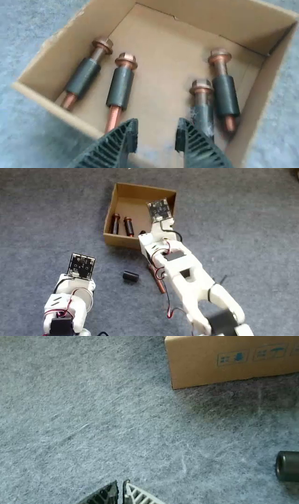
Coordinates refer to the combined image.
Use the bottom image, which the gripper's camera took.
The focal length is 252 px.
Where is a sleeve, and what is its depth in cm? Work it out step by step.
Location: (294, 466)
Opposite edges: (293, 451), (293, 482)
Apparent span = 482 − 451 = 31 px
Physical span ≈ 1.7 cm
Depth = focal length × physical span ÷ apparent span = 252 × 1.7 ÷ 31 = 13.8 cm
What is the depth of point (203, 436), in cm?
17.6
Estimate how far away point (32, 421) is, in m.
0.22
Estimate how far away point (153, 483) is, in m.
0.17
